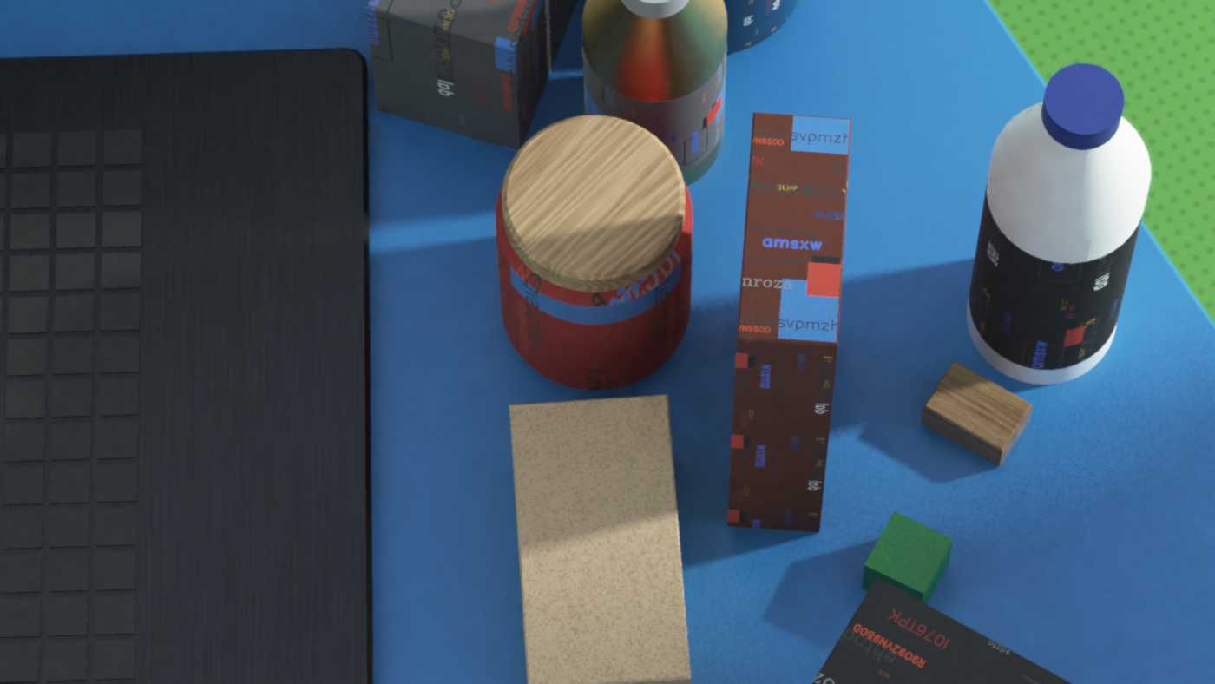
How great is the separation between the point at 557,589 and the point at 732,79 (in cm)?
27.3

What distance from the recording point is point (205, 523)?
1.81m

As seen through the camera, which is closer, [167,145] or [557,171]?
[557,171]

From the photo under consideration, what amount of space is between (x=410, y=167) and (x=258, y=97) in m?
0.07

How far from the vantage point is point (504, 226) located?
1.77 metres

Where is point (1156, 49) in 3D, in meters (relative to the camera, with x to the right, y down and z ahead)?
(0.348, -0.186, 2.840)

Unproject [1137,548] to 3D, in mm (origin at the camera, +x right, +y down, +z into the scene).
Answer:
(214, 83, 1811)

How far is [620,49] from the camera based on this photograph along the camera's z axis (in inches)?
70.20

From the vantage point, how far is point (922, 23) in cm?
191.0

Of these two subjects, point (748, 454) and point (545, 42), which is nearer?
point (748, 454)

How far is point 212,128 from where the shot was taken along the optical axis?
73.96 inches

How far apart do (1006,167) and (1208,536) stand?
0.20 m

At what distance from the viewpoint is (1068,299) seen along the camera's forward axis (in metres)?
1.76

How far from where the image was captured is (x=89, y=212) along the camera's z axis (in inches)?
73.34

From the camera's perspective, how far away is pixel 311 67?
6.201 ft

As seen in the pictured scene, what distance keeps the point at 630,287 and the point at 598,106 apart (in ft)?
0.34
